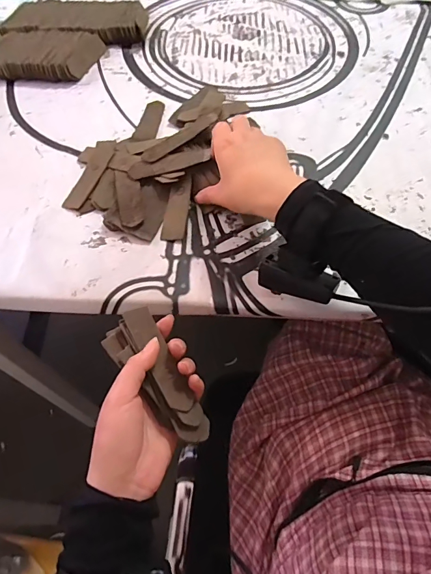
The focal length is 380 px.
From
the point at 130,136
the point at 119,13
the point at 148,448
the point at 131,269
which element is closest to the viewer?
the point at 148,448

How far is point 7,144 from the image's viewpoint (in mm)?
514

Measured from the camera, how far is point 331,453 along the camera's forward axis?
417mm

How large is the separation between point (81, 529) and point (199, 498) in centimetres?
80.2

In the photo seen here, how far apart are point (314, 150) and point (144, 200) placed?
22.6cm

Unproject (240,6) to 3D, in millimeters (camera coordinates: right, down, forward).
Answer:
(44, -496, 679)

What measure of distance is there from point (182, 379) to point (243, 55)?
1.711 feet

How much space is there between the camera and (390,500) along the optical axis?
14.07 inches

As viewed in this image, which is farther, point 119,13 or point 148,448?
point 119,13

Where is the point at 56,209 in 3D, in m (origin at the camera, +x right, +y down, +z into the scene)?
(-0.187, -0.091, 0.453)

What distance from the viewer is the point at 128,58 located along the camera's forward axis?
607 mm

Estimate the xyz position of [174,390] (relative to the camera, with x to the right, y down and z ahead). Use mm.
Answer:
(-35, 87, 322)

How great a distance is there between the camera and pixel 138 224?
1.393ft

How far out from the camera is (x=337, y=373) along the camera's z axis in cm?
46.9

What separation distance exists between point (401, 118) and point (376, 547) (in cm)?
50.1

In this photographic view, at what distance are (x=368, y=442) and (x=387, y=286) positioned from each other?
213 millimetres

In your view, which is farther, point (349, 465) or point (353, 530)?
point (349, 465)

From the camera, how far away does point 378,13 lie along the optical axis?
649 mm

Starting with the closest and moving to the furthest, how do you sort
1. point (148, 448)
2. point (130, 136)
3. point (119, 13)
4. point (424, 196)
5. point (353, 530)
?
1. point (148, 448)
2. point (353, 530)
3. point (424, 196)
4. point (130, 136)
5. point (119, 13)

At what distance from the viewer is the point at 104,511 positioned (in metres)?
0.278

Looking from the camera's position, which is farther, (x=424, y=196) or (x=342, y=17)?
(x=342, y=17)

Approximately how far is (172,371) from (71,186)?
0.275m

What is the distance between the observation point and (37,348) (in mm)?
1123
